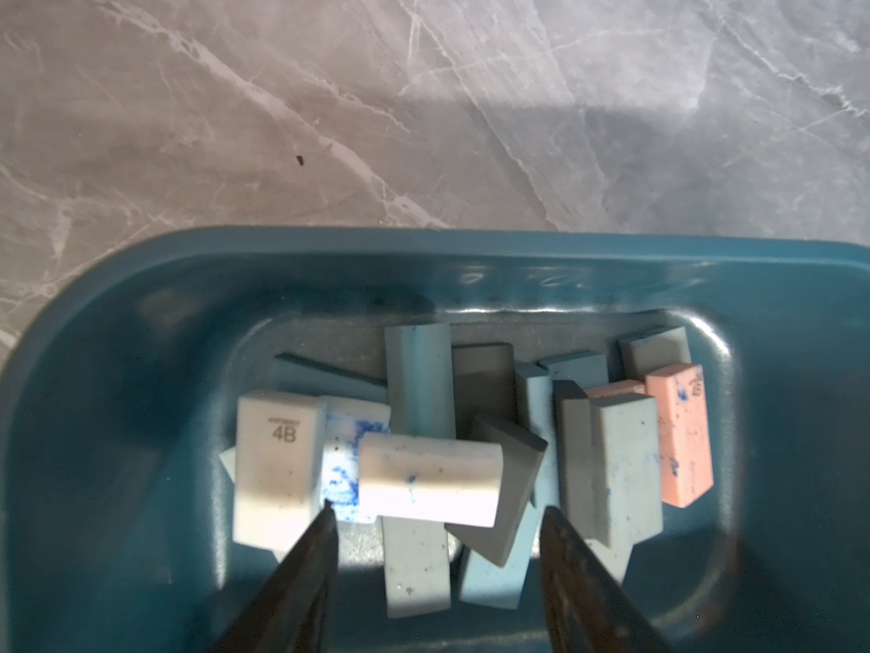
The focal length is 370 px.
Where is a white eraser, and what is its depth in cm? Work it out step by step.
Pixel: (429, 479)
Edge pixels: (359, 470), (499, 486)
Span in pixels = sqrt((499 - 359)**2 + (486 - 470)**2) = 141 px
Actual span ~ 4.3 cm
Distance = focal length * actual span / span in pixels = 370 * 4.3 / 141 = 11.3 cm
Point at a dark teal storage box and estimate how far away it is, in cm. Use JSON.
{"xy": [821, 552], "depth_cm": 13.3}
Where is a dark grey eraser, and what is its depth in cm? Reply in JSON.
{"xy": [524, 447], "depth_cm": 11.9}
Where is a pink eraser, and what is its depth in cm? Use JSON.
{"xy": [676, 382], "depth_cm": 12.9}
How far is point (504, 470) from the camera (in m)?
0.122
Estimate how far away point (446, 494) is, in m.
0.113
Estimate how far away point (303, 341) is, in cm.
13.6
